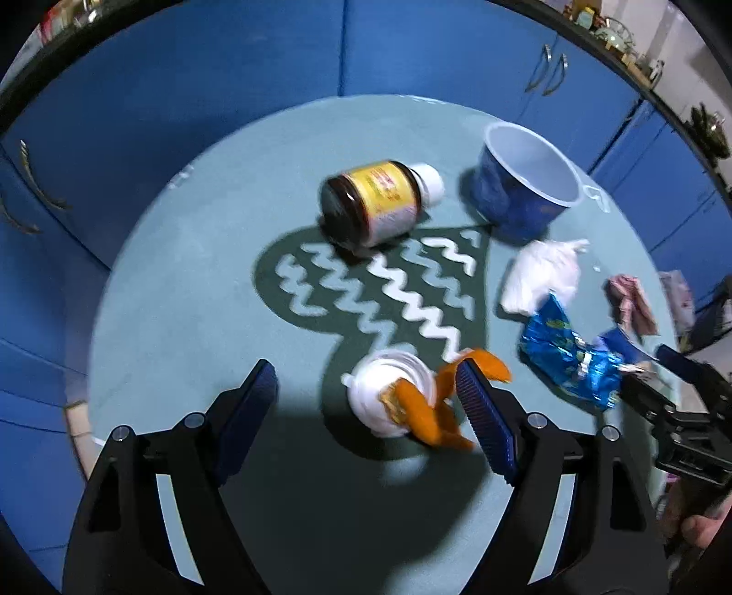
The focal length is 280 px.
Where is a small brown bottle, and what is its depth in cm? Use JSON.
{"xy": [369, 205], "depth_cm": 13.2}
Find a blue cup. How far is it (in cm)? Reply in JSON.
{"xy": [524, 182], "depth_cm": 13.9}
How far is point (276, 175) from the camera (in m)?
0.191
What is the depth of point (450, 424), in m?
0.129
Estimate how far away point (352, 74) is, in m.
0.237
